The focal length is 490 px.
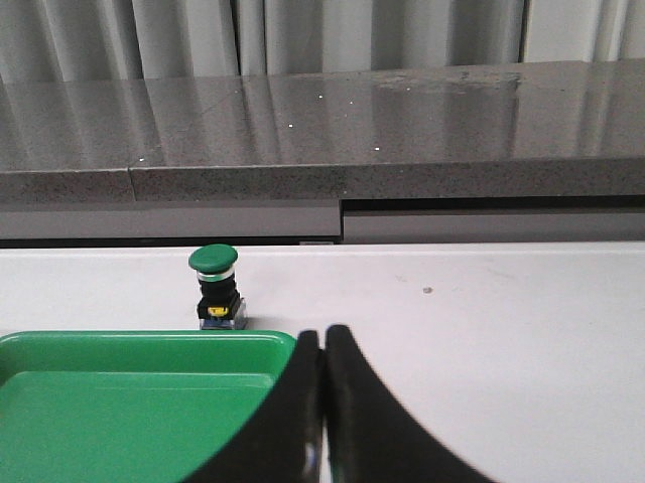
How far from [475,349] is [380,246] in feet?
0.60

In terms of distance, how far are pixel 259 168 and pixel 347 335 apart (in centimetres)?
42.6

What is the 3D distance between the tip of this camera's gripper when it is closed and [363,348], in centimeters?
29.2

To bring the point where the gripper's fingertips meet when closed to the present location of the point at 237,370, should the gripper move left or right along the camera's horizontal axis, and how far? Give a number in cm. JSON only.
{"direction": "left", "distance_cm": 6.6}

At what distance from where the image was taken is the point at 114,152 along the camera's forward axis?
58.8 cm

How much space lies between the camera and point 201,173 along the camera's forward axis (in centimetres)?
52.7

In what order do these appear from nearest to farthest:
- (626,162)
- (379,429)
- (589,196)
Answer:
(379,429)
(626,162)
(589,196)

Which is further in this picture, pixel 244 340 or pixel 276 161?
pixel 276 161

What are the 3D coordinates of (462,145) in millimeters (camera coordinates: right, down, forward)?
(157, -93, 549)

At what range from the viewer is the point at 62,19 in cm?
96.8

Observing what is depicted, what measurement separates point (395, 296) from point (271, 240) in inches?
6.93

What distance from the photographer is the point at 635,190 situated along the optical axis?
0.49 metres

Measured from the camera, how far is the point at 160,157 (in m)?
0.56

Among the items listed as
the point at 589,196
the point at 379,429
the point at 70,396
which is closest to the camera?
the point at 379,429

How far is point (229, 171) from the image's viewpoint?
0.52m

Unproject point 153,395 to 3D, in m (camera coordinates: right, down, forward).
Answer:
(-0.121, 0.121, 0.364)

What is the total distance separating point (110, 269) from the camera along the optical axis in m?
0.54

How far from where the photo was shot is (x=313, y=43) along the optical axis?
0.97 m

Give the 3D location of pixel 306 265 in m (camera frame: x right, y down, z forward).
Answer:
(-0.013, 0.037, 0.523)

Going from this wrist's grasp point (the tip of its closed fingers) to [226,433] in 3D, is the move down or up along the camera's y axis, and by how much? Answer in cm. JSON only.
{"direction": "down", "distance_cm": 10.2}

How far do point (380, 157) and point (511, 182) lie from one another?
134 mm

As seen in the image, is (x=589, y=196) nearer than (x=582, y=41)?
Yes

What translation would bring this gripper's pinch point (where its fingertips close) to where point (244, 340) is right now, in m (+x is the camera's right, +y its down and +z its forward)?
(-0.060, 0.052, 0.260)

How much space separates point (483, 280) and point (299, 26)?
691 millimetres

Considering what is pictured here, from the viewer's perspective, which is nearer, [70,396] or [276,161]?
[70,396]

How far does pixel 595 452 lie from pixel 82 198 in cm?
52.2

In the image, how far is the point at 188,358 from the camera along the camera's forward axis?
0.38 meters
